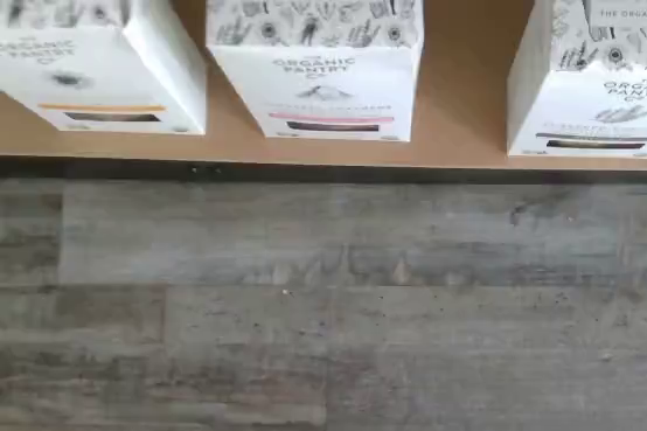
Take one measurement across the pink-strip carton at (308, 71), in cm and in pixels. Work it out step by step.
Physical size ≈ 12.2 cm
Edge pixels: (222, 71), (418, 71)
Size in the image = 418 - 222 = 196 px
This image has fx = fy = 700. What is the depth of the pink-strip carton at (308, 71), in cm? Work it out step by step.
Depth = focal length × physical size / size in the image = 700 × 12.2 / 196 = 43.6 cm
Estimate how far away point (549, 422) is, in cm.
62.7
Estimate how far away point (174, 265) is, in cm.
64.5
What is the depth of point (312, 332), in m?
0.64
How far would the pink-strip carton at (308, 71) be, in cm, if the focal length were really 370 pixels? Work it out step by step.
Depth = focal length × physical size / size in the image = 370 × 12.2 / 196 = 23.0 cm
